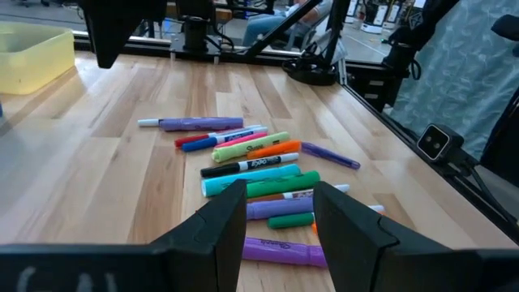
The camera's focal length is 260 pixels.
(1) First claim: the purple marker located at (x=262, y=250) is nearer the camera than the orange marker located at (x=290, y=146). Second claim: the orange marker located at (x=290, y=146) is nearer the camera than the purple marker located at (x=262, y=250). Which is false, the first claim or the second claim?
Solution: The second claim
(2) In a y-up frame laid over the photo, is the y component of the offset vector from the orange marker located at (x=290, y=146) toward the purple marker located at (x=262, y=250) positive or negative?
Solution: Negative
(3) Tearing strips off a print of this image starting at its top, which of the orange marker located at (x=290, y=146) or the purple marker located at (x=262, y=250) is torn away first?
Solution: The orange marker
